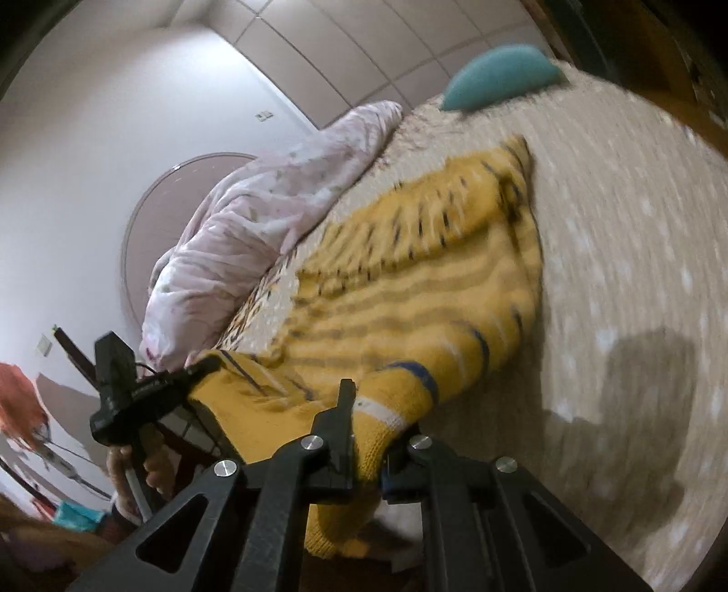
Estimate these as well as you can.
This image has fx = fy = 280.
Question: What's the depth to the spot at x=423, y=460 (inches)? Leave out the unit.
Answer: 2.9

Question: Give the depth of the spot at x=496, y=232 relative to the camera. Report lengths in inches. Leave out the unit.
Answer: 8.8

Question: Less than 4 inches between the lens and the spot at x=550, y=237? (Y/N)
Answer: N

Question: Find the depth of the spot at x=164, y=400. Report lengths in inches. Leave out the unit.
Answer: 9.7

